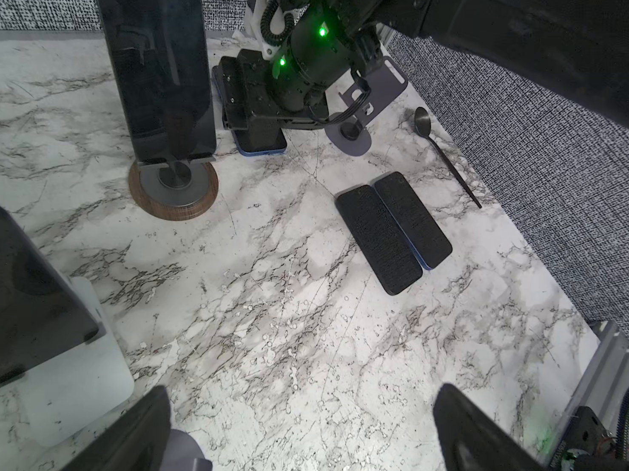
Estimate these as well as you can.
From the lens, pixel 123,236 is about 27.8 centimeters away.
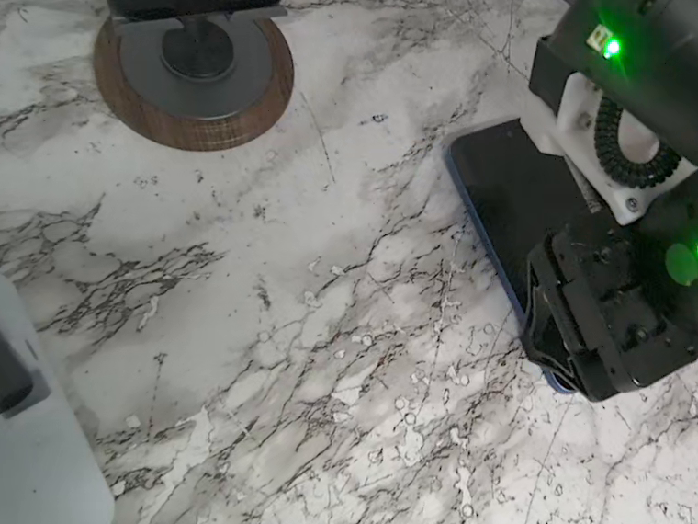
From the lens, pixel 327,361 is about 30.1 centimeters away.
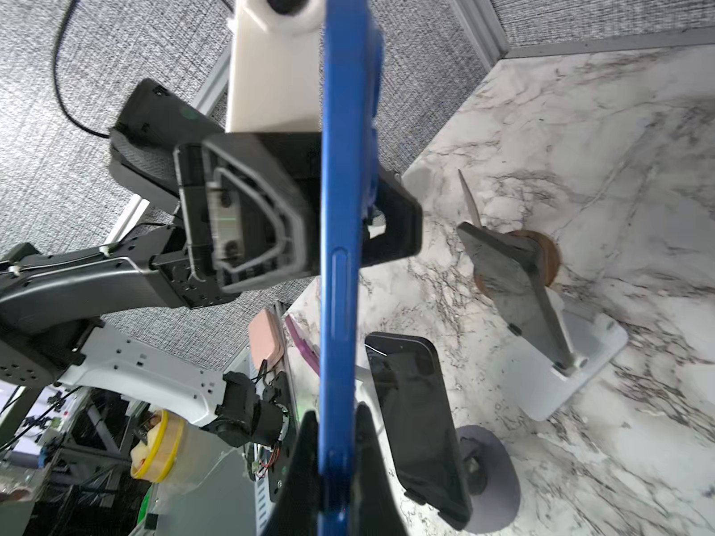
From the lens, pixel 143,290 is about 24.6 centimeters away.
